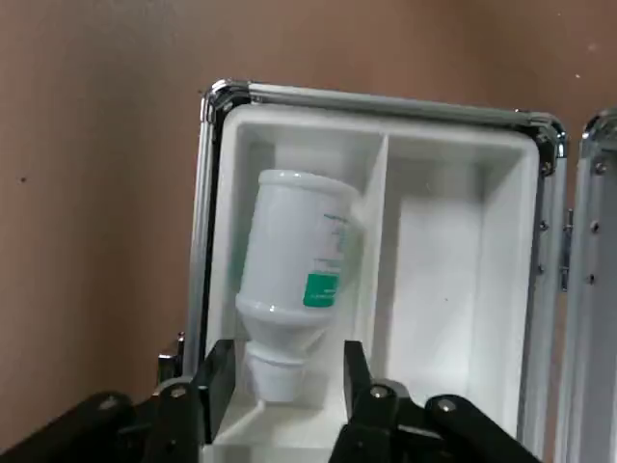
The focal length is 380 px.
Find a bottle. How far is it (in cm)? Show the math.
Position in the image: (294, 280)
Endpoints: (266, 401), (310, 173)
Span in the image = √((310 - 266)² + (401 - 173)²) = 232 px
Actual span ≈ 10.2 cm
Distance from the camera = focal length × actual span / span in the image = 380 × 10.2 / 232 = 16.7 cm
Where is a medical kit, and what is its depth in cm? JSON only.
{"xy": [463, 241], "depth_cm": 20.1}
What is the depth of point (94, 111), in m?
0.266
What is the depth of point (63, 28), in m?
0.264
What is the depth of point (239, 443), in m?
0.163
